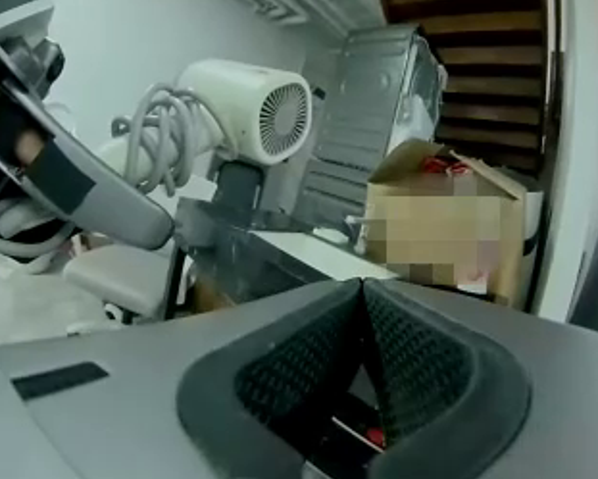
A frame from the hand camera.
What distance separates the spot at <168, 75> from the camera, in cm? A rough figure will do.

207cm

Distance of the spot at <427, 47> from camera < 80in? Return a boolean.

true

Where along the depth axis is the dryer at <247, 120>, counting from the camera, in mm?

191mm

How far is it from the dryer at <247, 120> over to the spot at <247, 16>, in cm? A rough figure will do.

291cm

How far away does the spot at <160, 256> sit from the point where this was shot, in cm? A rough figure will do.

153cm

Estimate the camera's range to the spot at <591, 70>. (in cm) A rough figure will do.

58cm

